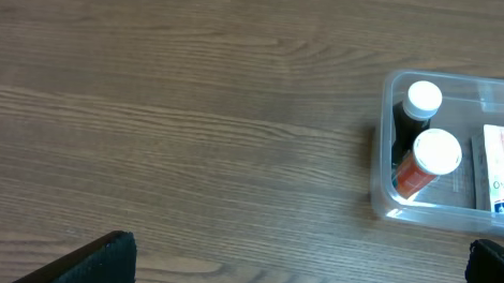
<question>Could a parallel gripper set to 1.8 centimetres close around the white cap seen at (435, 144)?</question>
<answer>Nope.</answer>
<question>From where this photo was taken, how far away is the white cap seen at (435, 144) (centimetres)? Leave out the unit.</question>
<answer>25.1</answer>
